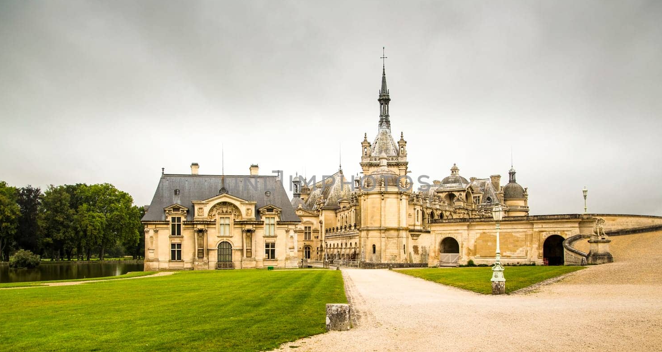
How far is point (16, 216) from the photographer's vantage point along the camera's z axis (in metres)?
66.2

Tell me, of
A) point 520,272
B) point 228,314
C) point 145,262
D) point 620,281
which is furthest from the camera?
point 145,262

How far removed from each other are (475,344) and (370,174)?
46.9 metres

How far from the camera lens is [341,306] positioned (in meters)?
11.9

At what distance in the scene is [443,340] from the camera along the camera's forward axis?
10524 millimetres

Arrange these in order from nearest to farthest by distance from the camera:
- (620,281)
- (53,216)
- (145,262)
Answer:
(620,281) → (145,262) → (53,216)

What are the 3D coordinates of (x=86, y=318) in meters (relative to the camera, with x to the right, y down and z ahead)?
(-6.55, 3.80, 12.94)

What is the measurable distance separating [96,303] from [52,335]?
19.5ft

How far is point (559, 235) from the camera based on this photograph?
4409 cm

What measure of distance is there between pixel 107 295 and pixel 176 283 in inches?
253

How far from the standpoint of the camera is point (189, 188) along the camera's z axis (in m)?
48.5

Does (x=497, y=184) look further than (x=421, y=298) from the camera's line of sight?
Yes

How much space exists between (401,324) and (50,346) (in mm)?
8014

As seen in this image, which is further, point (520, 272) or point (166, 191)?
point (166, 191)

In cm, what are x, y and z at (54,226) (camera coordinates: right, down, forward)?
(-4028, 742, 7040)

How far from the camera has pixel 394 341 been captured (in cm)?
1061

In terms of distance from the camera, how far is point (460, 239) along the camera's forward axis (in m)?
50.9

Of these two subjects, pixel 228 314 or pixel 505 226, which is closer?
pixel 228 314

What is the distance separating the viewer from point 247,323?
1208 cm

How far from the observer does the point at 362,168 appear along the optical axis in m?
65.3

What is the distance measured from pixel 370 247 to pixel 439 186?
73.0 feet

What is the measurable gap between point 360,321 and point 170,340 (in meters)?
5.23

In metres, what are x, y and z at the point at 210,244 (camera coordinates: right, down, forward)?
(-11.45, 6.50, 46.06)
